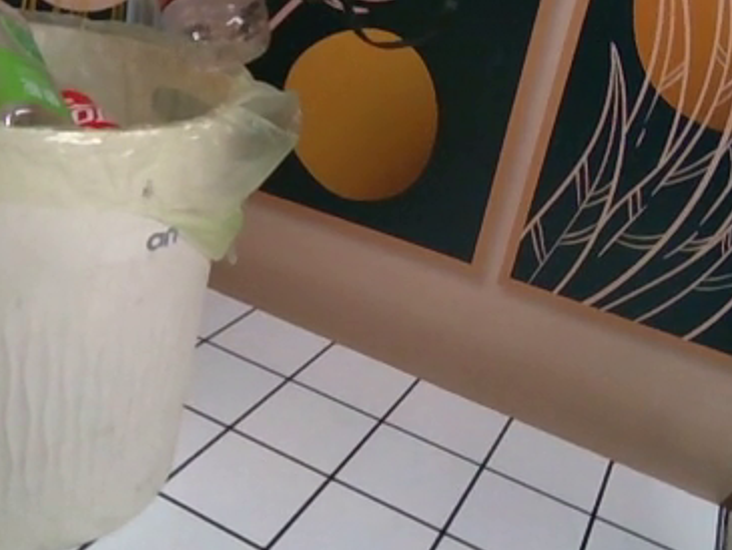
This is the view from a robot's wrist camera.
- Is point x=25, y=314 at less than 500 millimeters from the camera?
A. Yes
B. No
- A. Yes
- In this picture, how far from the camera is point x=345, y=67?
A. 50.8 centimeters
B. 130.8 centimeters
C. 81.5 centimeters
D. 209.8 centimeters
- C. 81.5 centimeters
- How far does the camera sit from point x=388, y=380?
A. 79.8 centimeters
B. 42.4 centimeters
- A. 79.8 centimeters
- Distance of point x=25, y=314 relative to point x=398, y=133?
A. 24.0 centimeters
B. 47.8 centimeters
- B. 47.8 centimeters
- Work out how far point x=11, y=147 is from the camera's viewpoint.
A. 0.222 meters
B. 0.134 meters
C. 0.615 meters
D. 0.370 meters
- D. 0.370 meters
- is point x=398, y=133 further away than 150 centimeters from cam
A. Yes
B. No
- B. No
